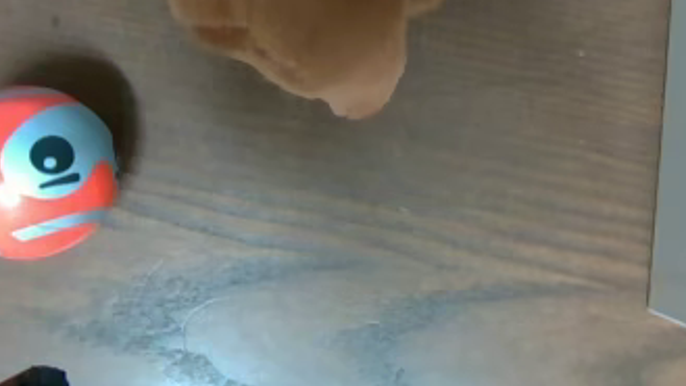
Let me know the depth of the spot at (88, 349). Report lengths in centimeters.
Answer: From where the picture was taken, the spot at (88, 349) is about 27.6 centimeters away.
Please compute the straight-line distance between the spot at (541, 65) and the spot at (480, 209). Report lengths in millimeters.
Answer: The 3D distance between the spot at (541, 65) and the spot at (480, 209) comes to 67 millimeters.
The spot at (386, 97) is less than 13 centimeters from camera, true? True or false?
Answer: false
